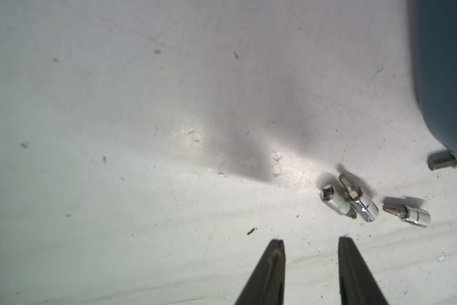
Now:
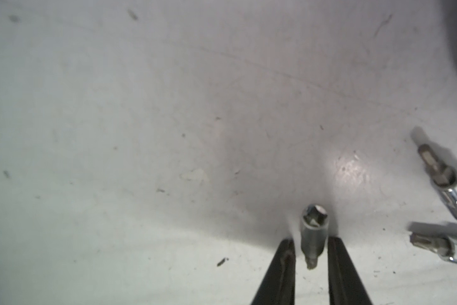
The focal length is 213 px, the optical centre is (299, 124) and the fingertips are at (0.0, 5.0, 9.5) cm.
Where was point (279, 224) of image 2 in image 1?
[298, 198]
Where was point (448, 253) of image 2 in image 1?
[406, 215]
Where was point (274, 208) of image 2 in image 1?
[297, 186]
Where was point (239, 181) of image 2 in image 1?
[278, 166]
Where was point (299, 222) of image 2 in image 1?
[313, 197]
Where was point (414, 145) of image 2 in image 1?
[389, 143]
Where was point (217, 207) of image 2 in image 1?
[258, 186]
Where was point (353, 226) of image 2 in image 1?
[348, 200]
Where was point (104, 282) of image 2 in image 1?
[151, 253]
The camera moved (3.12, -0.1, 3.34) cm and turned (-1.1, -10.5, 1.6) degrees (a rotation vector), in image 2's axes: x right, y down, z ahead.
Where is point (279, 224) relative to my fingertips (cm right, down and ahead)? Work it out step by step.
Match in image 1: (298, 198)
Lens distortion: small
With the camera's turn undone = (298, 198) rotated by (1.1, 10.5, -1.6) degrees = (339, 194)
Parallax in x = 339 - 279 = 60 px
Pixels from centre = 339 - 299 = 40 px
Depth = (focal length * move right - pixels from centre * move ahead) / parallax = (213 * 3.12 - 40 * 3.34) / 60 = (664.56 - 133.6) / 60 = 530.96 / 60 = 8.8 cm
Right of the camera ≈ -0.8 cm
Down from the camera ≈ 3.9 cm
From the fingertips = (right, down, depth) - fingertips = (-0.8, 3.9, 8.8) - (0.0, 5.0, 9.5) = (-0.8, -1.1, -0.7) cm
Would the fingertips close on that exact spot? maybe
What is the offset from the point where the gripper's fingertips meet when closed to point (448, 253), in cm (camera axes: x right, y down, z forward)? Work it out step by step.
Match in image 1: (406, 215)
Lens distortion: small
With the camera's turn undone = (406, 215) rotated by (1.1, 10.5, -1.6) degrees = (462, 217)
Parallax in y = 217 - 253 = -36 px
Pixels from centre = 217 - 124 = 93 px
Depth = (focal length * move down - pixels from centre * move ahead) / parallax = (213 * (-0.1) - 93 * 3.34) / (-36) = (-21.3 - 310.62) / (-36) = -331.92 / (-36) = 9.2 cm
Right of the camera ≈ 6.5 cm
Down from the camera ≈ 5.2 cm
From the fingertips = (right, down, depth) - fingertips = (6.5, 5.2, 9.2) - (0.0, 5.0, 9.5) = (6.5, 0.2, -0.3) cm
Would the fingertips close on that exact spot? no
